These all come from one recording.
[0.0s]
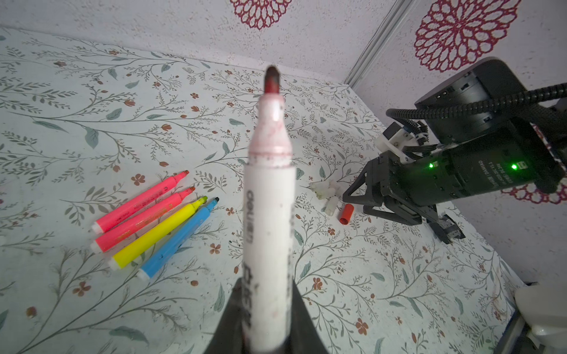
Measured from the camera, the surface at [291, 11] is 54 centimeters away.
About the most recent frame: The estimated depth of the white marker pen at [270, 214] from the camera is 5 centimeters.
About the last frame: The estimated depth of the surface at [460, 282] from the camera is 38 centimeters.
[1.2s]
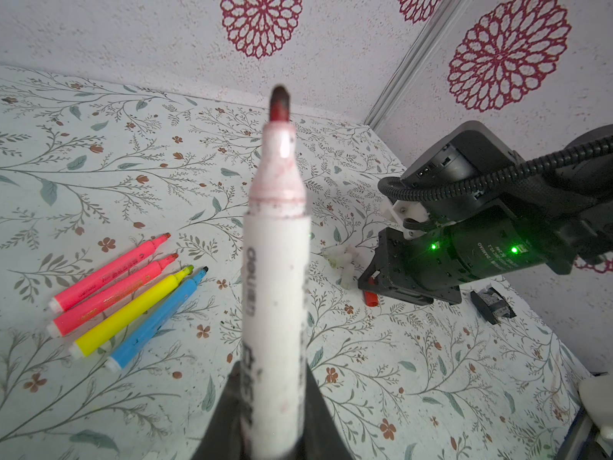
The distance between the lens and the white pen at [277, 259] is 5 centimeters.
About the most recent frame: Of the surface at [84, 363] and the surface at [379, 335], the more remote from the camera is the surface at [379, 335].
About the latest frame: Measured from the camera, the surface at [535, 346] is 51 centimeters away.
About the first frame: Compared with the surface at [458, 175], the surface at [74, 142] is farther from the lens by 5 centimeters.
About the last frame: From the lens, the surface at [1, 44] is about 33 centimeters away.
